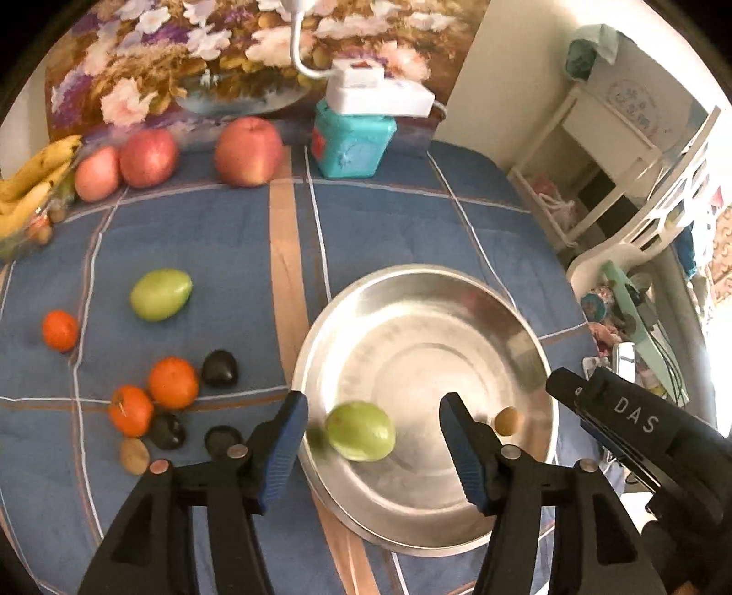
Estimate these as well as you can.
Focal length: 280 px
Check which of the spot at pixel 177,393 and the spot at pixel 168,152 is farther from the camera.
Answer:
spot at pixel 168,152
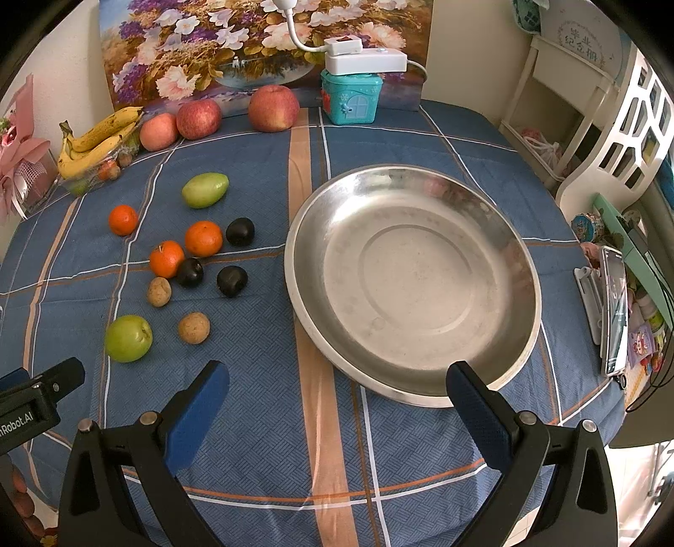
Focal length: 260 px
Check which of the spot at pixel 484,211 and the spot at pixel 381,130 is farther from the camera.
Answer:
spot at pixel 381,130
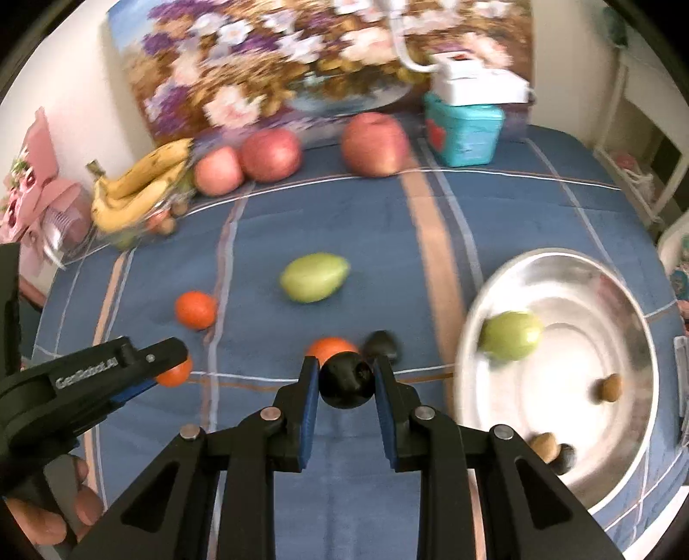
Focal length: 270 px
Check which of the spot at pixel 533,345 and the spot at pixel 212,320 is farther from the camera.
Answer:
spot at pixel 212,320
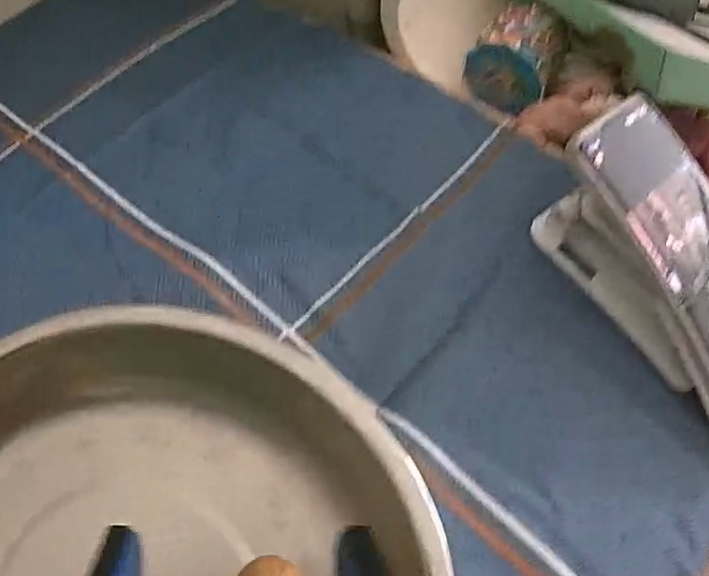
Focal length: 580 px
Check which of the spot at pixel 212,504 and the spot at pixel 667,50 is farther from the camera.
Answer:
spot at pixel 667,50
